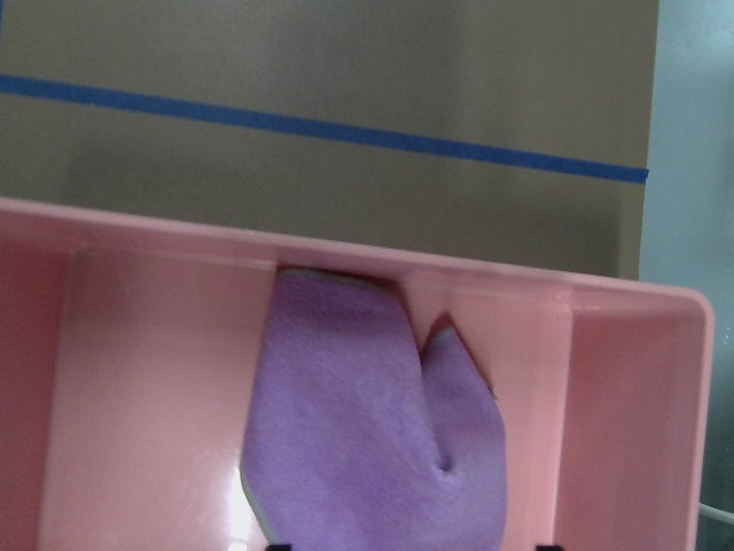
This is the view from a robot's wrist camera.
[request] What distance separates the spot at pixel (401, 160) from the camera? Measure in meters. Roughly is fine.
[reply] 0.33 m.
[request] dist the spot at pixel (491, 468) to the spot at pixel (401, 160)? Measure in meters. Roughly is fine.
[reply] 0.19 m.
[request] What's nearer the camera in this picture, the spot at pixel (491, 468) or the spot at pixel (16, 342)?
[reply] The spot at pixel (16, 342).
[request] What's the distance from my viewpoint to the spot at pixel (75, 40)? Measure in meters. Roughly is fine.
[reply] 0.30 m.
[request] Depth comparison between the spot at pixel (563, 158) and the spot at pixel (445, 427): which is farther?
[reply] The spot at pixel (563, 158).
